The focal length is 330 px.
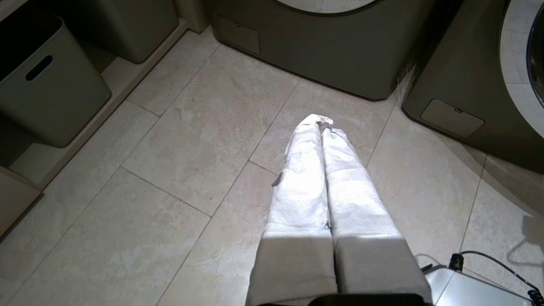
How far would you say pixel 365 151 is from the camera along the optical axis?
42.03 inches

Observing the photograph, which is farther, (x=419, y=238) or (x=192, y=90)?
(x=192, y=90)

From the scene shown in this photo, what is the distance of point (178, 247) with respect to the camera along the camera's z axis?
0.975 metres

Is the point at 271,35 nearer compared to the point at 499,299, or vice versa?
the point at 499,299

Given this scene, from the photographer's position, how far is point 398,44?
0.895m

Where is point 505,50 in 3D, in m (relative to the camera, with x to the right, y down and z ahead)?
(0.498, -0.219, 0.674)

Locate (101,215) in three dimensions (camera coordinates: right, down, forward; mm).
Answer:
(-515, 189, 1027)

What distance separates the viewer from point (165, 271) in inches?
37.32

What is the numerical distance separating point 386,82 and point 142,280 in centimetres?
93.8

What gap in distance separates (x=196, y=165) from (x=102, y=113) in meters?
0.375

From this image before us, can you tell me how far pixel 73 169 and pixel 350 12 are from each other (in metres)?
0.977

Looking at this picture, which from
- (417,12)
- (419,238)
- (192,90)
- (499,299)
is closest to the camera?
(499,299)

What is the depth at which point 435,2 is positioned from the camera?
0.770 m

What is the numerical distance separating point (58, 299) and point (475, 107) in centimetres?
129.0

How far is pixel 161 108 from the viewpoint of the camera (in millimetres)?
1195

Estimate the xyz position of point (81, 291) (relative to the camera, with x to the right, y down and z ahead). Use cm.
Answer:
(-52.5, 38.3, 93.8)

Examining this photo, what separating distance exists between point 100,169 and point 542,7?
4.012 feet

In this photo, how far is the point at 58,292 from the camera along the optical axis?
940 mm

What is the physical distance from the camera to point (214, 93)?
1.219 meters

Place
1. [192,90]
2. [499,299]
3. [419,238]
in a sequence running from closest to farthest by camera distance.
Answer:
1. [499,299]
2. [419,238]
3. [192,90]

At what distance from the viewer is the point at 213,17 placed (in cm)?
118.3

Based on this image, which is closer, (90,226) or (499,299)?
(499,299)

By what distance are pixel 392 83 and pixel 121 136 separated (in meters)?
0.919
